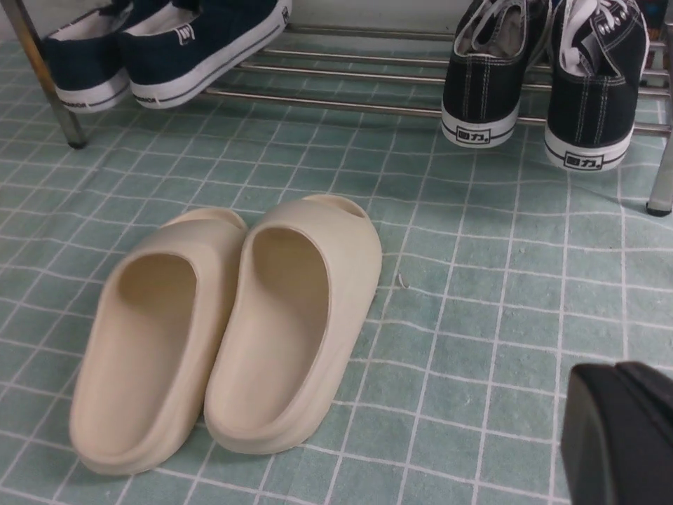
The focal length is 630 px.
The image puts the rack at (330, 105) at a depth of 29in.
Measured in 3D, the distance from the rack at (330, 105) to point (638, 37) is 13in.
Between point (439, 173) and point (495, 141), the one closer to the camera is point (495, 141).
The camera depth at point (638, 37) is 20in.
Point (128, 131) is at a depth of 32in.
